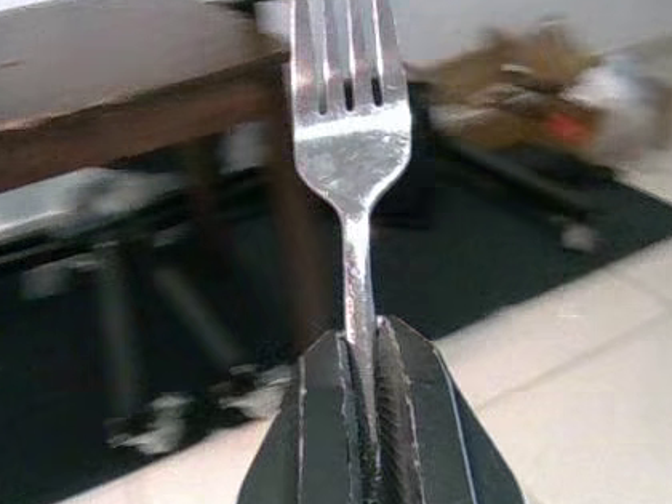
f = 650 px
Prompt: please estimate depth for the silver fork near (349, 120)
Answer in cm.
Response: Approximately 13.2 cm

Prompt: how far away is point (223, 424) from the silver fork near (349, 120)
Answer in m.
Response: Approximately 0.989 m

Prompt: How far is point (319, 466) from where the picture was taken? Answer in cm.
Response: Approximately 7.5 cm

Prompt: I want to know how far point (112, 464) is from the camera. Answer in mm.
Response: Approximately 1003 mm

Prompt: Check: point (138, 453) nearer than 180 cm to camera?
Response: Yes

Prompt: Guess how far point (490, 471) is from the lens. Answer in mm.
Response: Approximately 77 mm

